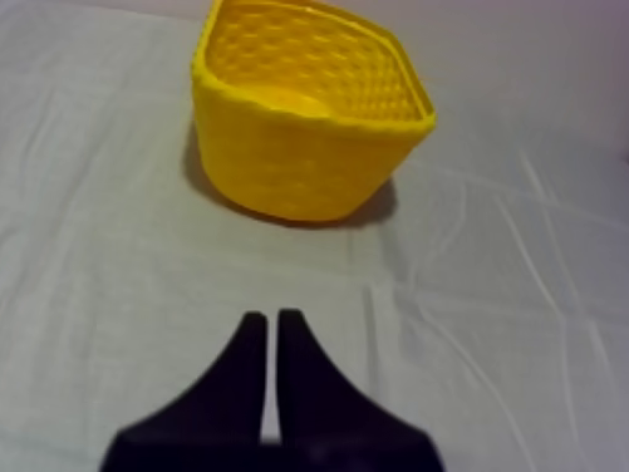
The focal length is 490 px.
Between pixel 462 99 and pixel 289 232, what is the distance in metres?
0.40

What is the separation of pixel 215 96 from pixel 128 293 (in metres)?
0.14

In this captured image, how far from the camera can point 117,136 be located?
0.39 m

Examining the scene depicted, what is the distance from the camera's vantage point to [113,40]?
19.61 inches

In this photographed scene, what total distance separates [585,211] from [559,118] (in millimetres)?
215

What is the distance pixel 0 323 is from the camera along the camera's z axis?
0.25 m

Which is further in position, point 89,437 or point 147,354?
point 147,354

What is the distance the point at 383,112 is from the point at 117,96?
25.3 centimetres

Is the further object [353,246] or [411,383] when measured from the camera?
[353,246]

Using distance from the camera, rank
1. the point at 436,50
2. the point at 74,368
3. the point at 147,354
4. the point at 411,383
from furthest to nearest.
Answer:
the point at 436,50 > the point at 411,383 > the point at 147,354 > the point at 74,368

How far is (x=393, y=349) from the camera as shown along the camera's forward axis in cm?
32.7

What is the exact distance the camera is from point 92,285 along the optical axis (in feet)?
0.95

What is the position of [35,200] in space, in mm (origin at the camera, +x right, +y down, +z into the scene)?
(-206, -27, 319)

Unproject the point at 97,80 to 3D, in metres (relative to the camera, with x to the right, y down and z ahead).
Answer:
(-0.216, -0.157, 0.437)

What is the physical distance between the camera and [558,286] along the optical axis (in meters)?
0.43

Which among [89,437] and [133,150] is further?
[133,150]

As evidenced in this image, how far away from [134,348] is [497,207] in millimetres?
381

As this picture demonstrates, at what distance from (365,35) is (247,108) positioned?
226 millimetres

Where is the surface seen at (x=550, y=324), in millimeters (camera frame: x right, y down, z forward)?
(210, 78, 392)

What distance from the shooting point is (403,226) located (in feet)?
1.37

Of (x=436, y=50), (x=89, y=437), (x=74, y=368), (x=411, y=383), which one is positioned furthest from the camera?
(x=436, y=50)

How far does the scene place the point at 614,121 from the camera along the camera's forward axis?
69.6cm

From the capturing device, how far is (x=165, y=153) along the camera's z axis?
1.285 feet
